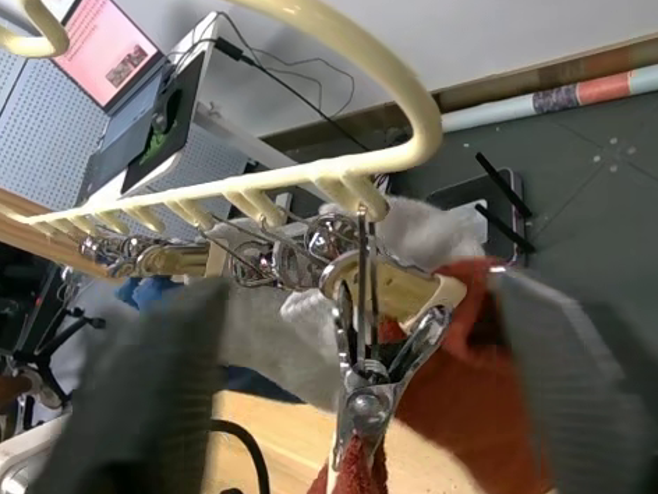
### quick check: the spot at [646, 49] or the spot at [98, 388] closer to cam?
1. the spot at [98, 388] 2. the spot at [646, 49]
1

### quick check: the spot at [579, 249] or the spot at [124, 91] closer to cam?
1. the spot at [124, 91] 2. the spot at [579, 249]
2

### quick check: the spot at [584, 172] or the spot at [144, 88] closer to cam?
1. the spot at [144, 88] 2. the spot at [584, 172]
2

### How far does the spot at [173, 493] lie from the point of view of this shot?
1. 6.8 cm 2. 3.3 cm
1

